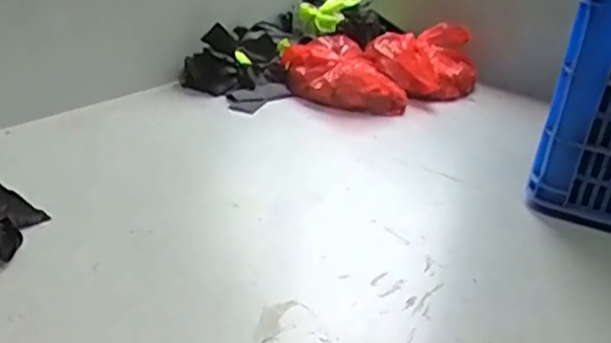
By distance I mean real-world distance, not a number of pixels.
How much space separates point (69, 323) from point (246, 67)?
2.427ft

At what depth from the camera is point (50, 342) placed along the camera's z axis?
0.570m

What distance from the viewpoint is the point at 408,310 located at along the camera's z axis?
66.5 centimetres

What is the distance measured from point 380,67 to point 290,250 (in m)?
0.621

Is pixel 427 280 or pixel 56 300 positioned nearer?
pixel 56 300

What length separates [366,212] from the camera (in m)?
0.849

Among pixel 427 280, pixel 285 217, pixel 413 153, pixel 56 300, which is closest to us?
pixel 56 300

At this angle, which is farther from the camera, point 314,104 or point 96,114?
point 314,104

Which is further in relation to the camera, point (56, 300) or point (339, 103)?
point (339, 103)

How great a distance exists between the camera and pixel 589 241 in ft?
2.705

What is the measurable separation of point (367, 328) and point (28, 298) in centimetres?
32.6

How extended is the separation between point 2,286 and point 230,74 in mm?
678

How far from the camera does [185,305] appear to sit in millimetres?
654

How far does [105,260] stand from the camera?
678 mm

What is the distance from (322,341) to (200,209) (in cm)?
29.2

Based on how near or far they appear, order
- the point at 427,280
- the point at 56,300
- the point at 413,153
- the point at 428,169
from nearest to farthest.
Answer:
the point at 56,300
the point at 427,280
the point at 428,169
the point at 413,153

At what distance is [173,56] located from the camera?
1.182 metres

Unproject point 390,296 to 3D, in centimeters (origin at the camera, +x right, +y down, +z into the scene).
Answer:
(9.1, 13.4, 68.5)

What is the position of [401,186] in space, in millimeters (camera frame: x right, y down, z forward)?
(139, 21, 922)

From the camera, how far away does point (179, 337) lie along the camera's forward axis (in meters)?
0.596

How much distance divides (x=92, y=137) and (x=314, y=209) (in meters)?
0.362

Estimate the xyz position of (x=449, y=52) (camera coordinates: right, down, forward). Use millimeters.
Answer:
(298, -245, 1321)

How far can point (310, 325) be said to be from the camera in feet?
2.061
